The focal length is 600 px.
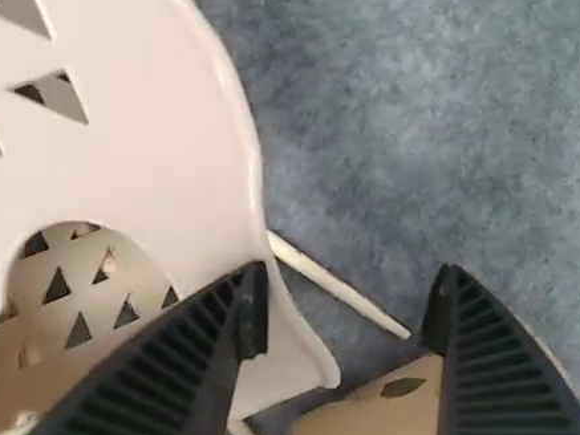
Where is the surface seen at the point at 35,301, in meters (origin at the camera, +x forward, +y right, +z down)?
(0.172, -0.072, 0.024)

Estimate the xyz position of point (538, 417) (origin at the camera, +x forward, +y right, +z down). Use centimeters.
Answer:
(8.7, 3.5, 2.8)

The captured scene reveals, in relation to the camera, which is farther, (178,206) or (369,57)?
(369,57)

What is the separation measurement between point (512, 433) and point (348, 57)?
161 mm

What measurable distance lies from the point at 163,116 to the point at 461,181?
14.7 cm

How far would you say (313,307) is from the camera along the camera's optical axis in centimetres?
23.3

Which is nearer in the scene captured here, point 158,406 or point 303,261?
point 158,406

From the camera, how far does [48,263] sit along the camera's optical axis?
0.567 feet

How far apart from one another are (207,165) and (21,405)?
8.8 centimetres

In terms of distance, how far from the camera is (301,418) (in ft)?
0.766

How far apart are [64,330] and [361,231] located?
0.113 metres

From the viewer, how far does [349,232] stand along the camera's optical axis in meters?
0.233

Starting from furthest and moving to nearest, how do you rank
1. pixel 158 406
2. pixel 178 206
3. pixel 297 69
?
pixel 297 69
pixel 178 206
pixel 158 406

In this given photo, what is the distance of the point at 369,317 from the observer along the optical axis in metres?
0.241

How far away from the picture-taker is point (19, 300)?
0.562 feet

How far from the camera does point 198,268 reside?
0.495ft

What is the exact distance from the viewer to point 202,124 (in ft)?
0.450
